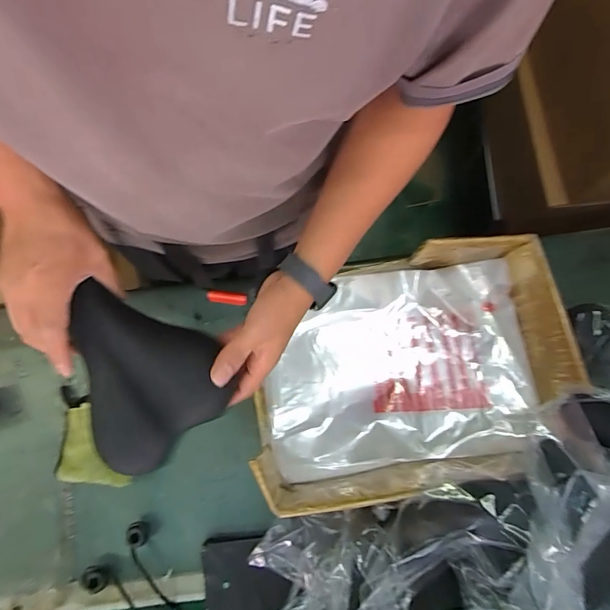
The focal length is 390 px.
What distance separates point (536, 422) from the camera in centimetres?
40.6

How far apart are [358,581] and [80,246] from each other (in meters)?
0.501

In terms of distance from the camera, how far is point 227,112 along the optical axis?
0.827 ft

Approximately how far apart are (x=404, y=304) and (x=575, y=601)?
1.365 ft

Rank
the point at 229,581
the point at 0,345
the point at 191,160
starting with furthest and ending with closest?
the point at 0,345
the point at 229,581
the point at 191,160

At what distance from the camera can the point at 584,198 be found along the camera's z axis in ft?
2.615

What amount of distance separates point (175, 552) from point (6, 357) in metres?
0.466

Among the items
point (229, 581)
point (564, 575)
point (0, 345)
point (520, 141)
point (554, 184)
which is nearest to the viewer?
point (564, 575)

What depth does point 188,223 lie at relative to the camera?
1.215ft

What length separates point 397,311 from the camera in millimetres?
654

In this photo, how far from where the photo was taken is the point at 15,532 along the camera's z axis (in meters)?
0.655

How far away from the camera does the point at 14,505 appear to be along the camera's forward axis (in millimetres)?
668

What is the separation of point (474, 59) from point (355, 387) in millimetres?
473

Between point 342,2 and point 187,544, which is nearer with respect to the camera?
point 342,2

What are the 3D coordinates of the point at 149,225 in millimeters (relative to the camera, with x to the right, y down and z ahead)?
(-145, -74, 361)

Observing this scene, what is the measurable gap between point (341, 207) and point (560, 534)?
0.346m

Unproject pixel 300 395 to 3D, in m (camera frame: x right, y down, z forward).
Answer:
(-0.008, 0.149, 0.635)

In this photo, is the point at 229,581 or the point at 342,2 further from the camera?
the point at 229,581

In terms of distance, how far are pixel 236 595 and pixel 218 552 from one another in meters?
0.068

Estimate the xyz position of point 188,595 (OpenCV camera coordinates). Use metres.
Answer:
(-0.187, 0.469, 0.627)

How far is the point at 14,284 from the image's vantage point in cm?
36.4

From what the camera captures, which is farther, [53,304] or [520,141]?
[520,141]

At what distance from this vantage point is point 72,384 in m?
0.703
